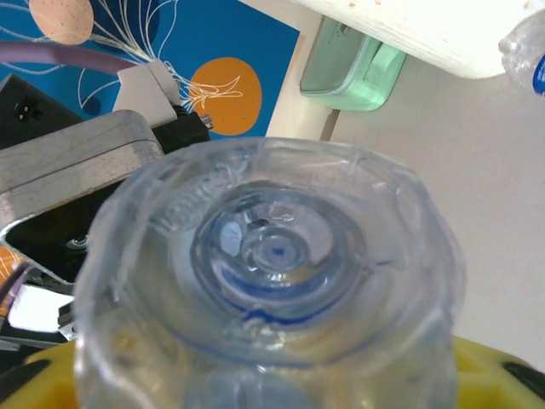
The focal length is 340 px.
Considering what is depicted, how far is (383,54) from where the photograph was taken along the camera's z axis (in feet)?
1.812

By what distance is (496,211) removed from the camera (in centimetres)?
36.2

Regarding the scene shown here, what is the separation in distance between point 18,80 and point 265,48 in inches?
25.29

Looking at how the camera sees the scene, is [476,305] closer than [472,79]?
Yes

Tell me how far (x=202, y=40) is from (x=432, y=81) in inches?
17.53

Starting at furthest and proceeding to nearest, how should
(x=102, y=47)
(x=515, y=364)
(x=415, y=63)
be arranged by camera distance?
(x=102, y=47)
(x=415, y=63)
(x=515, y=364)

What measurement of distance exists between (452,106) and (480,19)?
0.144m

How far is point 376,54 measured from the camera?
54.9 cm

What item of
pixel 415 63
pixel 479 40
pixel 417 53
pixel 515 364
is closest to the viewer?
pixel 515 364

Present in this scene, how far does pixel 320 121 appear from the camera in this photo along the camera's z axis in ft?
2.623

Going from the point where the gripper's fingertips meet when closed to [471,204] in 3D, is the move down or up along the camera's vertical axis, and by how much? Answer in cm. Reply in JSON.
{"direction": "up", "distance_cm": 3.4}

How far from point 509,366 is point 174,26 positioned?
0.741 metres

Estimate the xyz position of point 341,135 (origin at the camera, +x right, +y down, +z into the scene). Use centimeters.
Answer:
(14.9, -14.7, 71.1)

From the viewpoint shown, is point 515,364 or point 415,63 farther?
point 415,63

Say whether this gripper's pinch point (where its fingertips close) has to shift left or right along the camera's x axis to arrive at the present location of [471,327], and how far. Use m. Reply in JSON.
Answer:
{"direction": "right", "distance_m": 0.213}

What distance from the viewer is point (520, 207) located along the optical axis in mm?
341

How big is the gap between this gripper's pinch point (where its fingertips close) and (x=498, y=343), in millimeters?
339

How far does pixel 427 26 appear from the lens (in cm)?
34.1

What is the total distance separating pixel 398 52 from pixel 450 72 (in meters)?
0.137

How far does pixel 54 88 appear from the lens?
619mm

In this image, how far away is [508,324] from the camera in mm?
323

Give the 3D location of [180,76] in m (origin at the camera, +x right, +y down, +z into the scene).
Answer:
(-0.185, -0.261, 0.679)

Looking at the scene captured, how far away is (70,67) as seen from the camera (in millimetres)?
619

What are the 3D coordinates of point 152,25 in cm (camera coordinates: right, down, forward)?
(-23.0, -34.6, 64.1)

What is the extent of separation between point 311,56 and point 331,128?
16.2 centimetres

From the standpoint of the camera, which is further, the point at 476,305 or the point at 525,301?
the point at 476,305

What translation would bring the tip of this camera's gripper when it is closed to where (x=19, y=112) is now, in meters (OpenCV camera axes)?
(-0.112, -0.074, 0.052)
